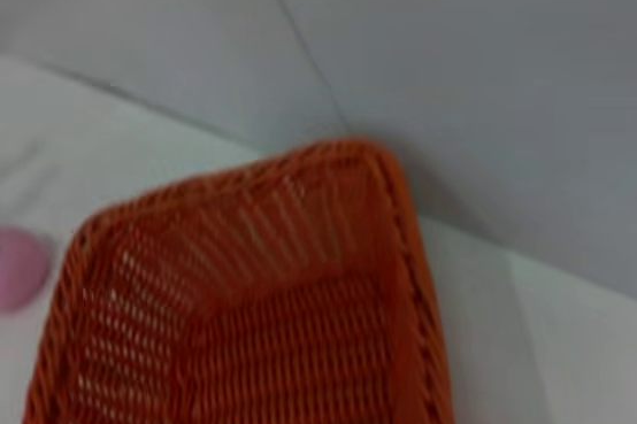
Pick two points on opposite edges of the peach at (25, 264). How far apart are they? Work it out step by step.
Actual span ≈ 5.7 cm
Endpoints: (25, 230), (25, 306)
Span in pixels = 306 - 230 = 76 px
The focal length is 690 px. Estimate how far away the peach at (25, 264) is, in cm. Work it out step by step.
Depth = focal length · actual span / span in pixels = 690 · 5.7 / 76 = 51.8 cm
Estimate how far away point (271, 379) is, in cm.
42.3
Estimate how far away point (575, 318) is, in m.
0.391
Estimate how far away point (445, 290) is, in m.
0.428
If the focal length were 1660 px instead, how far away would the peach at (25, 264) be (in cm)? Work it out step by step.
Depth = focal length · actual span / span in pixels = 1660 · 5.7 / 76 = 124.5 cm
